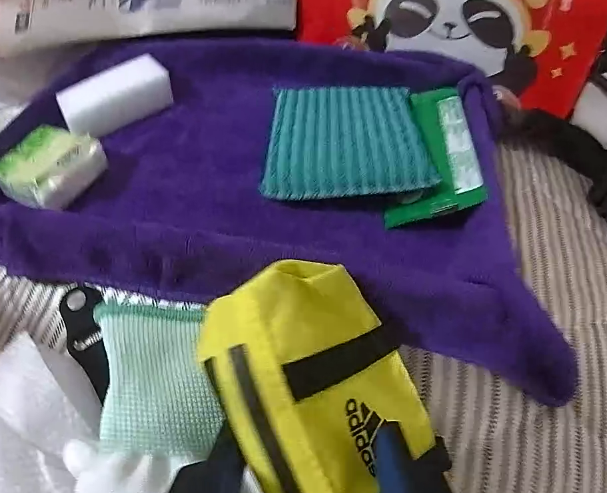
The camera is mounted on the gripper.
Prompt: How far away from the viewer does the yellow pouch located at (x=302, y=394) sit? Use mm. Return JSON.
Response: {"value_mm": 100}

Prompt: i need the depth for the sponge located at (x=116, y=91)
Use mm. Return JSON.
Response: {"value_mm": 257}

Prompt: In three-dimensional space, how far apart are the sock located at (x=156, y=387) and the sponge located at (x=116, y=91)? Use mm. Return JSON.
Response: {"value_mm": 226}

